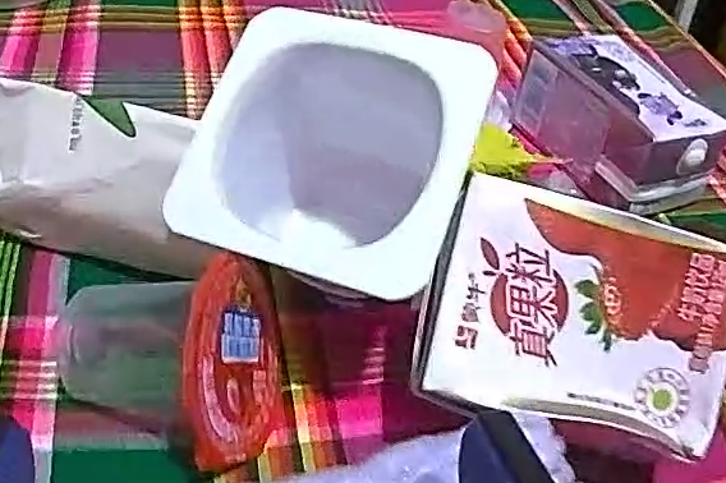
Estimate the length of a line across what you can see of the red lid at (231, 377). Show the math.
Actual size: about 4.7 cm
Edge pixels: (221, 253), (238, 463)
Size in the image = sqrt((238 - 221)^2 + (463 - 253)^2) = 211 px
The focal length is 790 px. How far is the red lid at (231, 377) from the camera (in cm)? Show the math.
Distance from the camera = focal length * actual size / size in the image = 790 * 4.7 / 211 = 17.6 cm
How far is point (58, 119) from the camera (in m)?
0.205
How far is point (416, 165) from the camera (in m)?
0.174
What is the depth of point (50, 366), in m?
0.191
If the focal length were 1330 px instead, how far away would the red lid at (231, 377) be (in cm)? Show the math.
Distance from the camera = focal length * actual size / size in the image = 1330 * 4.7 / 211 = 29.6 cm
